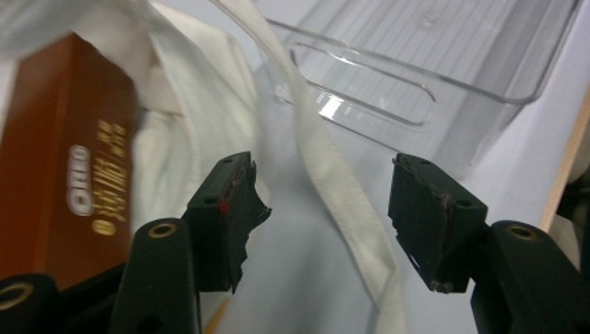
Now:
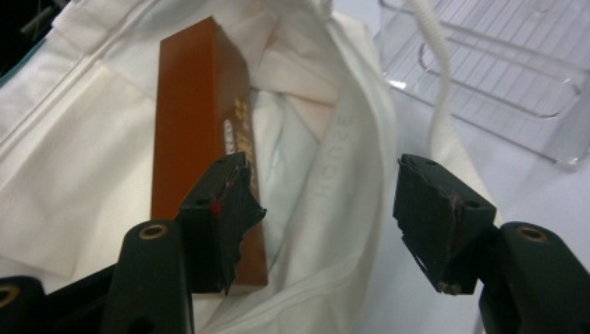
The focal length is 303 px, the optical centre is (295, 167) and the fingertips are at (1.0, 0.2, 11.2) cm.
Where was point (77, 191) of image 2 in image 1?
out of view
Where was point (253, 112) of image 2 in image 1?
[139, 134]
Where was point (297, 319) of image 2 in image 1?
out of view
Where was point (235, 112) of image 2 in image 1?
[100, 135]
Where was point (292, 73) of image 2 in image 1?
[175, 90]
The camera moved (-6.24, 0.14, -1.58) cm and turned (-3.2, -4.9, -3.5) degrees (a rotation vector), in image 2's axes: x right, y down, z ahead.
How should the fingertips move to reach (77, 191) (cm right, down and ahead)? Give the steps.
Match in image 1: out of view, so can't triangulate
Depth ~ 22.8 cm
Right of the camera ~ -16.6 cm
Down from the camera ~ 1.8 cm
From the fingertips = (right, down, depth) - fingertips = (-16.6, 1.8, 22.8) - (1.0, 0.2, 11.2) = (-17.6, 1.6, 11.6) cm
Between the fingers? no
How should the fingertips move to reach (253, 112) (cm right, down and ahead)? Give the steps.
Match in image 1: (139, 134)
Lens distortion: small
Without the rotation = (139, 134) rotated by (3.2, 4.9, 3.5) degrees = (172, 110)
Parallax in x = 172 - 253 = -81 px
Pixels from centre = 172 - 295 = -123 px
Depth = (focal length * move right - pixels from centre * move ahead) / parallax = (303 * (-6.24) - (-123) * (-1.58)) / (-81) = (-1890.72 - 194.34) / (-81) = -2085.06 / (-81) = 25.7 cm
Right of the camera = (x - centre x) * depth / focal length = (253 - 295) * 25.7 / 303 = -3.6 cm
Down from the camera = (y - centre y) * depth / focal length = (112 - 167) * 25.7 / 303 = -4.7 cm
From the fingertips = (right, down, depth) - fingertips = (-3.6, -4.7, 25.7) - (1.0, 0.2, 11.2) = (-4.6, -4.9, 14.5) cm
Between the fingers? no
